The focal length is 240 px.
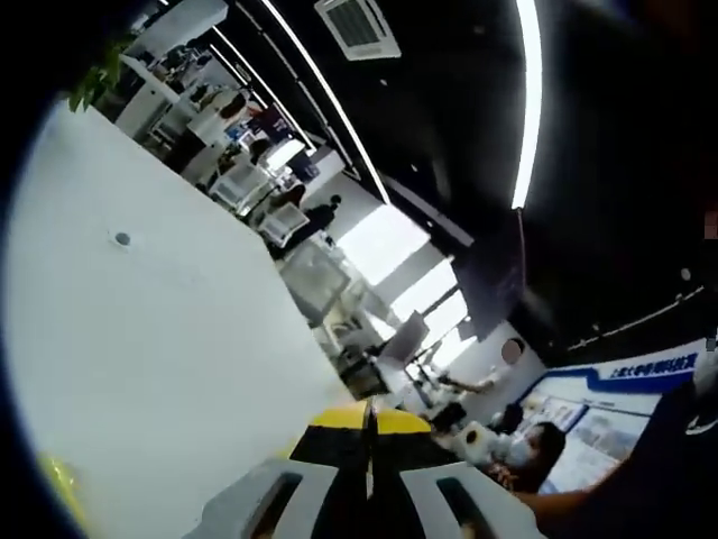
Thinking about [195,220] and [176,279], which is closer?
[176,279]

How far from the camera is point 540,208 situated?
1.987 metres

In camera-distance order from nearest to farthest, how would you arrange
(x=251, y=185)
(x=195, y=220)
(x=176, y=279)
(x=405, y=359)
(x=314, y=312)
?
(x=176, y=279)
(x=195, y=220)
(x=405, y=359)
(x=314, y=312)
(x=251, y=185)

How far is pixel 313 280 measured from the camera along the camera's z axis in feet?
4.727

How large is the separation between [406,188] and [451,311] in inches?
105.43

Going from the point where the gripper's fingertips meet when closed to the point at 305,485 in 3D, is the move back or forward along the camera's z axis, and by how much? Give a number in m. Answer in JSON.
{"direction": "back", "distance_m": 0.075}

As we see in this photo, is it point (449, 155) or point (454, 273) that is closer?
point (454, 273)

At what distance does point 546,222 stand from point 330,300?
96.36 inches

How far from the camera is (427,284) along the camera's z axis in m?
4.904

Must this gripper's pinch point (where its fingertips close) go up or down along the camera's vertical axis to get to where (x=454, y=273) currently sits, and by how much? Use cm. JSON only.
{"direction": "up", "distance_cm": 11.4}

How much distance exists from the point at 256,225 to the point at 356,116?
269.2cm

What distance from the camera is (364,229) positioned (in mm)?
5763

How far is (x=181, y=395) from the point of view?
231mm

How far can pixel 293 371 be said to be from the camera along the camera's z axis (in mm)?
555

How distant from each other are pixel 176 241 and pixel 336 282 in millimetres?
1157

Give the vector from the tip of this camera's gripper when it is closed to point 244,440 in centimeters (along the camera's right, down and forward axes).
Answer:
(-19.2, 17.4, 14.9)

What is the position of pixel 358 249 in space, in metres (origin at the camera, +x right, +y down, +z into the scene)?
(-0.314, -1.039, 5.629)

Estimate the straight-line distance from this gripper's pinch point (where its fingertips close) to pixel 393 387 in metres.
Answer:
0.716

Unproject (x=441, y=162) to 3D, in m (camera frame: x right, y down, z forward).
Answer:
(1.009, -1.892, 2.954)

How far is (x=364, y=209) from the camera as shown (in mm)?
5956

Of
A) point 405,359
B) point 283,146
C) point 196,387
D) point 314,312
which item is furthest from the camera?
point 283,146

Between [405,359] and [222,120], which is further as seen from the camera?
[222,120]

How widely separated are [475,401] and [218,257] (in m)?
4.346

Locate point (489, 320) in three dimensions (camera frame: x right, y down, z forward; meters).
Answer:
(0.546, 0.126, 0.999)

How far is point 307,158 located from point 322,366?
332.3cm

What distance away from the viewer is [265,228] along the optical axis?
268.4cm

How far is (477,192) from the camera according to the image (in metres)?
2.875
